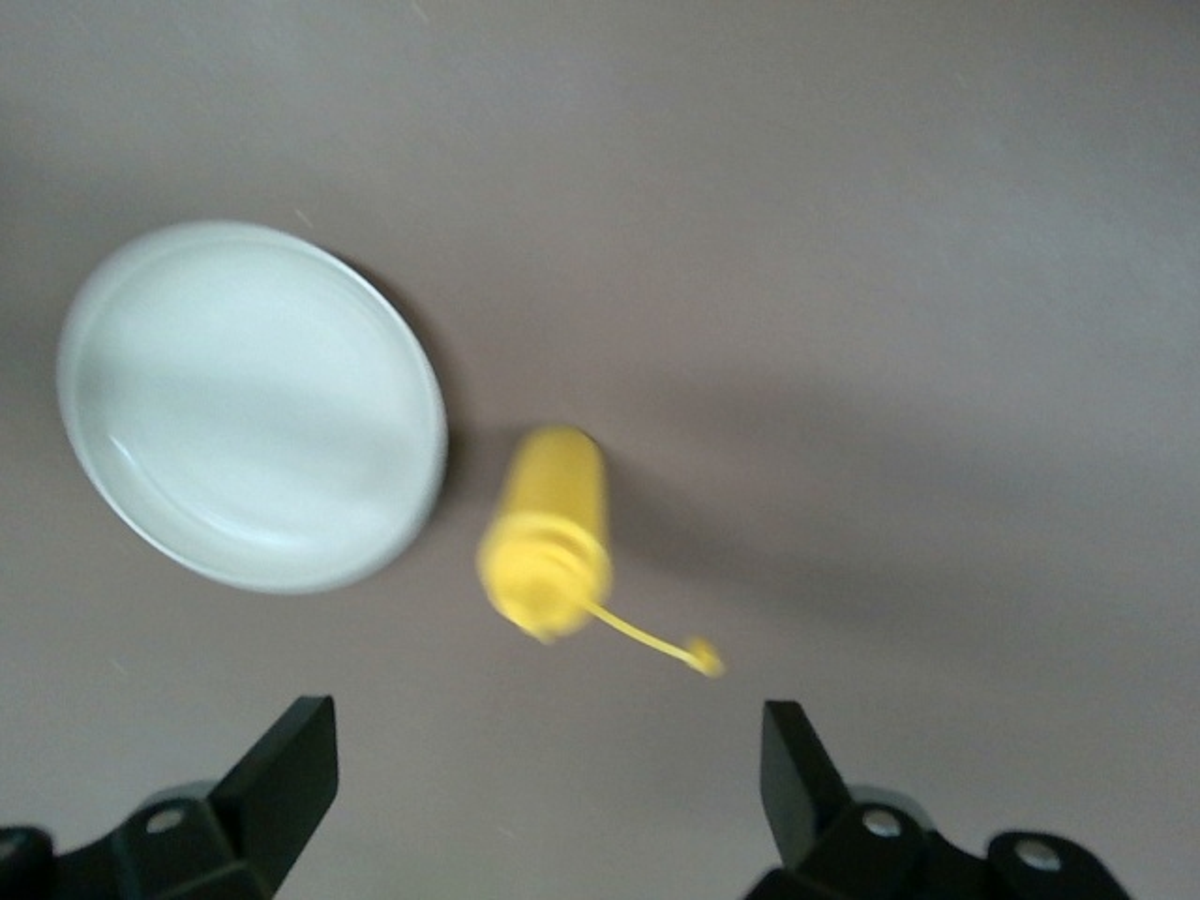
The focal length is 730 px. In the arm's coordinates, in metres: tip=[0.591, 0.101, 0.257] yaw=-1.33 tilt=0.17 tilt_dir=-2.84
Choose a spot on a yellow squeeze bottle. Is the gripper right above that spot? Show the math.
Yellow squeeze bottle: at (546, 527)
Spot straight below the gripper: (574, 436)
Error right in the image ≈ -0.010 m
Error up in the image ≈ -0.013 m
Image right, in the arm's axes = (cos(yaw), sin(yaw)) = (cos(-1.33), sin(-1.33)) = (0.238, -0.971)
Image up, in the arm's axes = (-sin(yaw), cos(yaw)) = (0.971, 0.238)
Move = error right × image right + error up × image up = -0.010 × (0.238, -0.971) + (-0.013) × (0.971, 0.238) = (-0.015, 0.007) m
Target = tip + move = (0.591, 0.101) + (-0.015, 0.007) = (0.576, 0.108) m
Length of the move = √((-0.015)² + 0.007²) = 0.017 m
Lined up (within 0.02 m)? 0.017 < 0.02, so yes
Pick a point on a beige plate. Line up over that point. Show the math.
Beige plate: at (250, 402)
Spot straight below the gripper: (574, 436)
Error right in the image ≈ -0.177 m
Error up in the image ≈ 0.020 m
Image right, in the arm's axes = (cos(yaw), sin(yaw)) = (cos(-1.33), sin(-1.33)) = (0.238, -0.971)
Image up, in the arm's axes = (-sin(yaw), cos(yaw)) = (0.971, 0.238)
Move = error right × image right + error up × image up = -0.177 × (0.238, -0.971) + 0.020 × (0.971, 0.238) = (-0.023, 0.177) m
Target = tip + move = (0.591, 0.101) + (-0.023, 0.177) = (0.568, 0.278) m
Length of the move = √((-0.023)² + 0.177²) = 0.178 m
Already lined up (within 0.02 m)? 0.178 ≥ 0.02, so no
